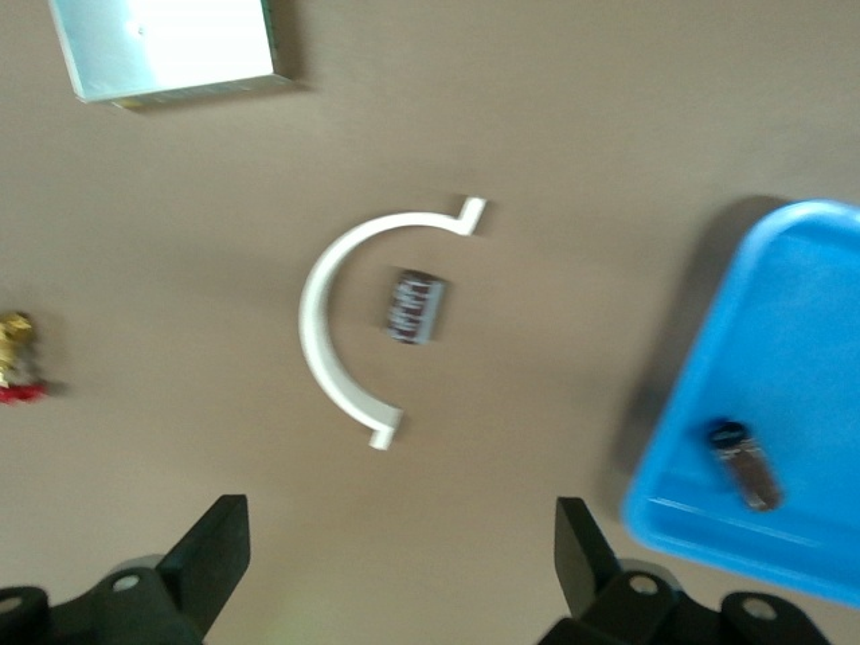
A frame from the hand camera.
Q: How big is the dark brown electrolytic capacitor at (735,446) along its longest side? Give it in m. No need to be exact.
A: 0.07 m
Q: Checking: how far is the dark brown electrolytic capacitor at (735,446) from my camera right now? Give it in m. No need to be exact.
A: 0.36 m
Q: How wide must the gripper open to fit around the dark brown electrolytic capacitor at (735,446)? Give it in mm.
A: 26 mm
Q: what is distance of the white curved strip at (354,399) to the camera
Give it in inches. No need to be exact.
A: 15 in
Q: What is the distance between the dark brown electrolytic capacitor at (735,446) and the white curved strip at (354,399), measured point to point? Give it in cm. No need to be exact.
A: 27 cm
